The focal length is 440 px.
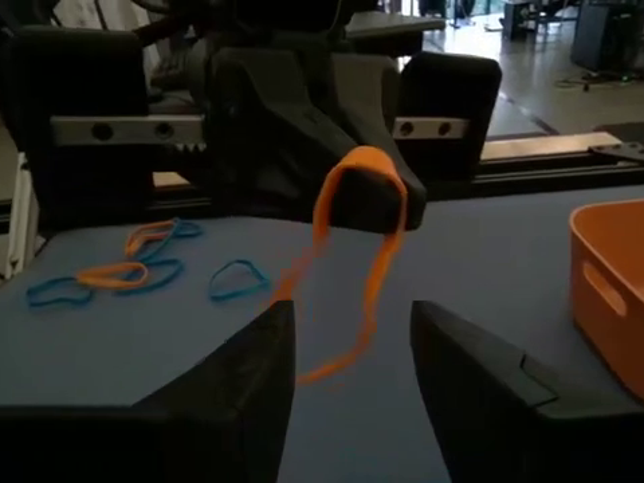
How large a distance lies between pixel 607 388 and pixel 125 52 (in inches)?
12.83

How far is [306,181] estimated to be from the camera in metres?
0.131

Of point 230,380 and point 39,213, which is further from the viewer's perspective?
point 39,213

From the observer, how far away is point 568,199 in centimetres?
49.1

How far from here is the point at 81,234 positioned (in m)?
0.543

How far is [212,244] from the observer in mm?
490

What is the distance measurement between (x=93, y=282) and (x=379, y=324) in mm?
294

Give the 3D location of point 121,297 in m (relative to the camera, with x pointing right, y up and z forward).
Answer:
(-0.197, -0.055, 0.422)

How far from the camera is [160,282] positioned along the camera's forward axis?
432 mm

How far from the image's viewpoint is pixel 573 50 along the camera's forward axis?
403.7 cm

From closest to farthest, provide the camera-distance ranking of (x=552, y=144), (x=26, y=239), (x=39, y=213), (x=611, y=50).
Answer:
(x=26, y=239) → (x=39, y=213) → (x=552, y=144) → (x=611, y=50)

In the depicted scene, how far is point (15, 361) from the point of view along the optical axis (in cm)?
35.7

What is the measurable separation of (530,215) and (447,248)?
11.3 cm

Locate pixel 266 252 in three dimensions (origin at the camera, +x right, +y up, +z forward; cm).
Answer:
(-5.9, -1.2, 46.2)

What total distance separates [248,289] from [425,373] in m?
0.325

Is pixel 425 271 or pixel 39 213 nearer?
pixel 425 271

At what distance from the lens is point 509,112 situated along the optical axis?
332.4 centimetres

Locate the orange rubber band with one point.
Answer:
(352, 255)
